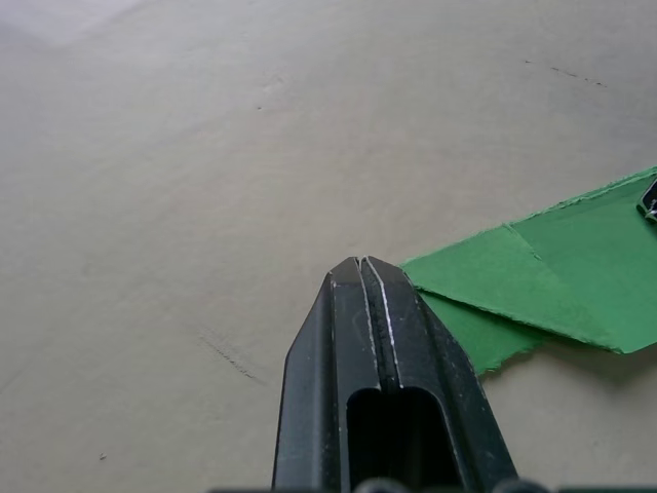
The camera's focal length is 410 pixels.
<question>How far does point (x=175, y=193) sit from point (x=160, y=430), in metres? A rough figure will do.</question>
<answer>0.06 metres.</answer>
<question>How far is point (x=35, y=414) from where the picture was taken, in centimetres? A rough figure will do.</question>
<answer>9 centimetres.</answer>
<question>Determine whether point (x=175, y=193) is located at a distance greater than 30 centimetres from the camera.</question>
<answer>No.</answer>
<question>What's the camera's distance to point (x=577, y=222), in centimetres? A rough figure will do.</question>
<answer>11 centimetres.</answer>
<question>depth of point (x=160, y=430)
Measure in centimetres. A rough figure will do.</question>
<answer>9 centimetres.</answer>
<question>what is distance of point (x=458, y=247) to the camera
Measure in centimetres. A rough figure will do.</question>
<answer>11 centimetres.</answer>
